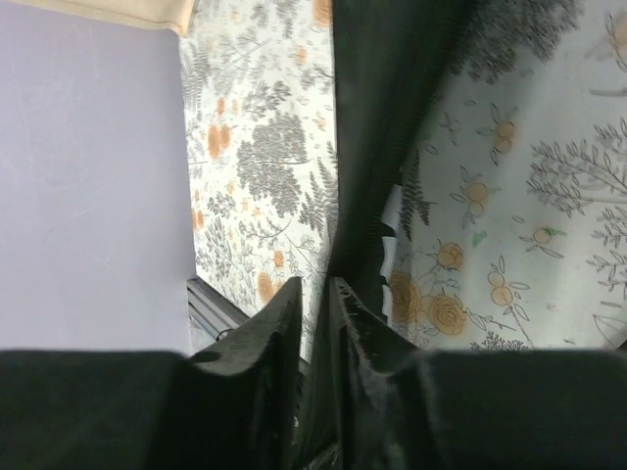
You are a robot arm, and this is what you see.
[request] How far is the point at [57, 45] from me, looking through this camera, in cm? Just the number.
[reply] 54.3
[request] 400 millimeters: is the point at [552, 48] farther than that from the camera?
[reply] no
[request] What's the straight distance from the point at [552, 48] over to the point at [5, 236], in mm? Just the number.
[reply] 685
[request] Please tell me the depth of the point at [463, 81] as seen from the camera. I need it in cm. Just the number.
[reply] 21.5
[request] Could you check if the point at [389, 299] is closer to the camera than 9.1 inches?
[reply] no
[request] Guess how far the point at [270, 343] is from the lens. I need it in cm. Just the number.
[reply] 8.4
